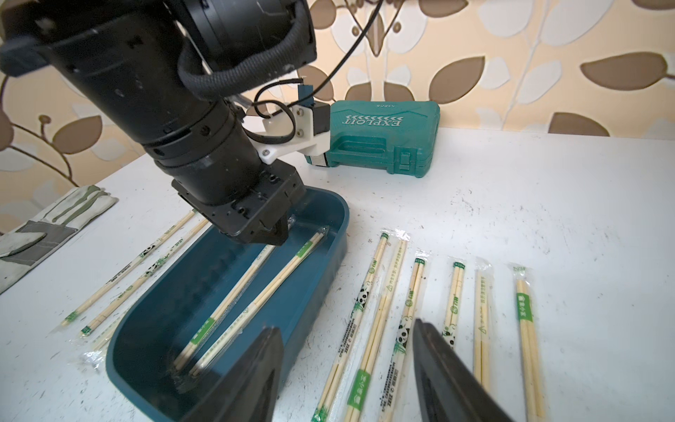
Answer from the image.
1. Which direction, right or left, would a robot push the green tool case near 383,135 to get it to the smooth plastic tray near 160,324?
left
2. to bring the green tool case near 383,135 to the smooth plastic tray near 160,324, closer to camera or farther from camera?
closer
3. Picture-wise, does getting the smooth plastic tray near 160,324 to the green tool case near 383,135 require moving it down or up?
up
